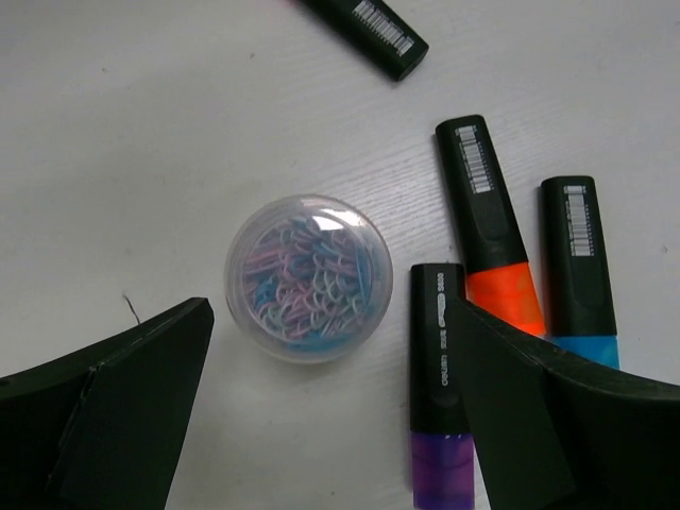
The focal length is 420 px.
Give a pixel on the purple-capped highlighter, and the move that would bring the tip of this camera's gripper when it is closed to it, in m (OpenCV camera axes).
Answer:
[438, 394], offset (0.046, 0.040, 0.025)

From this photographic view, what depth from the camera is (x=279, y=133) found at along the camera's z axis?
20.5 centimetres

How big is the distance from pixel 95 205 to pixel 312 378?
0.444 ft

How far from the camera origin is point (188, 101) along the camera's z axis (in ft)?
0.681

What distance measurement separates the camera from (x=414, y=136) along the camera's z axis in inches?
8.02

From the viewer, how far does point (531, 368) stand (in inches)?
3.26

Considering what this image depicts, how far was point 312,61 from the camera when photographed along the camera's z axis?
0.209 meters

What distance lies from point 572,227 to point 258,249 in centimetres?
13.8

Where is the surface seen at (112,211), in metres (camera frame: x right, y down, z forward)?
(-0.113, -0.024, 0.201)

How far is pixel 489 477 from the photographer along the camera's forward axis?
0.106m

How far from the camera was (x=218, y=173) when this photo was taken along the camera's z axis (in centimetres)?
20.3

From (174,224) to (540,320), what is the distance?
174 millimetres

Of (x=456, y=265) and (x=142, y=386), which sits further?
(x=456, y=265)

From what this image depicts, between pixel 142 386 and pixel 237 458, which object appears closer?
pixel 142 386

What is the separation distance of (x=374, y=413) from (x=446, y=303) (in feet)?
0.197

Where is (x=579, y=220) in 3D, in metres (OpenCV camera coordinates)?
(0.106, -0.018, 0.185)

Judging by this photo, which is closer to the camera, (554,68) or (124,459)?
(124,459)

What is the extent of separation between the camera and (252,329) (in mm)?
148
